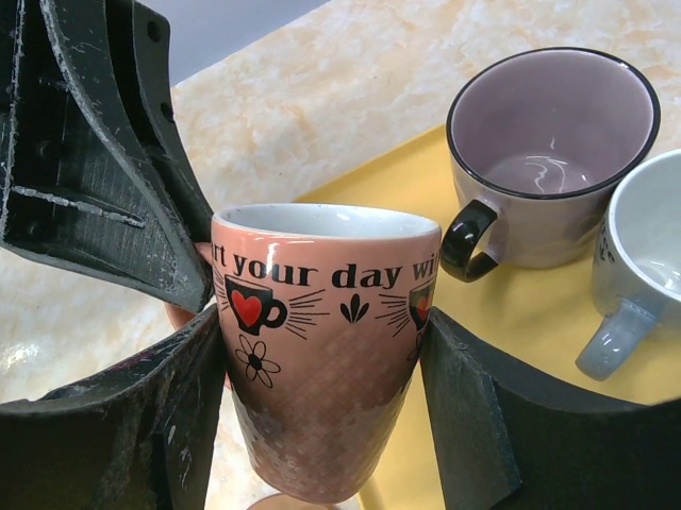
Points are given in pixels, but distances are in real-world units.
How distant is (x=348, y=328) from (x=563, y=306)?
180mm

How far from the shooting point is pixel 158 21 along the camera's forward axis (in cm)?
16.6

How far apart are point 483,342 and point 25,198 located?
160 mm

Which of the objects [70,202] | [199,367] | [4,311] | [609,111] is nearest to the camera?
[199,367]

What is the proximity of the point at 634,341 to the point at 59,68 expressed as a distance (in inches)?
9.12

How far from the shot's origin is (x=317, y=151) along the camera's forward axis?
344mm

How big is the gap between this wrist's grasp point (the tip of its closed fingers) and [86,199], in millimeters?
97

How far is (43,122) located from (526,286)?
0.805 ft

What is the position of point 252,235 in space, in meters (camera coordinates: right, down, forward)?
(-0.022, -0.006, 0.103)

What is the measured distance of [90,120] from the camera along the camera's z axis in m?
0.135

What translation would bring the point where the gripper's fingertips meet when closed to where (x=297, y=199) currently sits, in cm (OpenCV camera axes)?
(-2.8, -6.5, 16.4)

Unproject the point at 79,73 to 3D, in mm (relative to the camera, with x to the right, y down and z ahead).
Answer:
(-85, -60, 134)

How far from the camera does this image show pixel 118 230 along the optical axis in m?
0.149

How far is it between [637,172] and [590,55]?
69mm

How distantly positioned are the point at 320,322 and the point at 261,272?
0.063 feet

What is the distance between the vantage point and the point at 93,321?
0.341m

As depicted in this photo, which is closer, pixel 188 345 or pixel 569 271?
pixel 188 345

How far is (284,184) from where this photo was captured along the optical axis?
340 millimetres

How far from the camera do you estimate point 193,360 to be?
0.325ft

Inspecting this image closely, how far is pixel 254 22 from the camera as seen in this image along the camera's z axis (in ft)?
1.557

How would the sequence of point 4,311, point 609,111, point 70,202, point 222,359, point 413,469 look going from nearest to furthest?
point 222,359
point 70,202
point 609,111
point 413,469
point 4,311

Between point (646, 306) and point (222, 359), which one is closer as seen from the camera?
point (222, 359)

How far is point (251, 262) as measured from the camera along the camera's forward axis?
0.104 meters

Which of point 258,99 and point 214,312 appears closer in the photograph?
point 214,312

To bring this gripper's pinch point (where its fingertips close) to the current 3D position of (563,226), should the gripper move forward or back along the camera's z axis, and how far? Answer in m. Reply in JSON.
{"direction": "forward", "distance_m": 0.045}

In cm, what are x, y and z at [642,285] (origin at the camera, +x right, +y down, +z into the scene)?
(11.0, 1.0, 15.1)

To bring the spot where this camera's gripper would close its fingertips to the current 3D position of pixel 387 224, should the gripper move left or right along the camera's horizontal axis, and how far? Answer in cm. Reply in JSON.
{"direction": "right", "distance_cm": 2.1}
